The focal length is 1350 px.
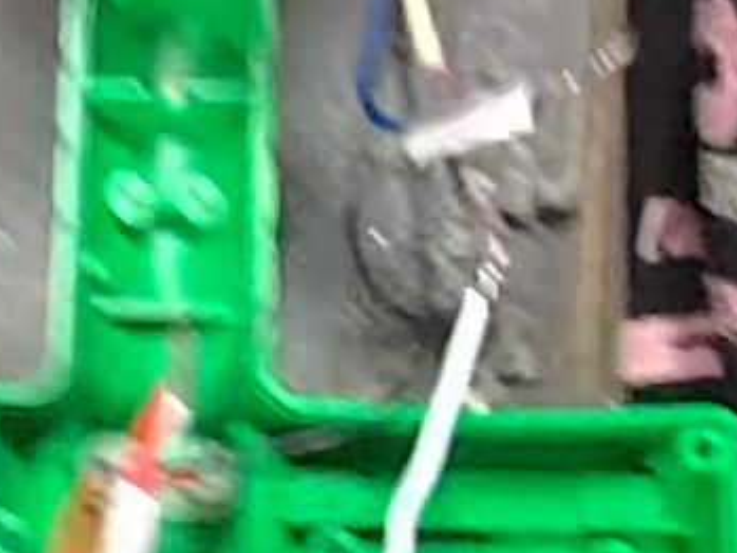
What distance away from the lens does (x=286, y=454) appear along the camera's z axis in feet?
0.721

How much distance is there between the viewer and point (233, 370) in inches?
8.66

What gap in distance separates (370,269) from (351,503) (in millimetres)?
46

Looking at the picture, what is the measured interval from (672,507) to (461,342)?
0.177 ft

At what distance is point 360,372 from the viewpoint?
24.4cm

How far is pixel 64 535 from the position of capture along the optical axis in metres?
0.181

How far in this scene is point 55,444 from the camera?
21.4cm

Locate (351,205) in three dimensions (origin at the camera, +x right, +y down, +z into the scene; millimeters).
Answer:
(-3, -13, 252)

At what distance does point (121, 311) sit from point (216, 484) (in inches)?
1.31

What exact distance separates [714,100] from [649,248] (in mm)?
51

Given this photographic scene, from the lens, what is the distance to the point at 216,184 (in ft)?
0.732

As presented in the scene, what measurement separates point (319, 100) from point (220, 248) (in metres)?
0.050

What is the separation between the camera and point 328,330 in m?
0.244

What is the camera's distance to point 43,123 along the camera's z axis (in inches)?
9.69

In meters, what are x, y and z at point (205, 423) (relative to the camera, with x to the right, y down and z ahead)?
(-0.026, 0.024, 0.219)

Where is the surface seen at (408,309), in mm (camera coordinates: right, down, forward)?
(7, 6, 246)

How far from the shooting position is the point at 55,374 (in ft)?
0.673
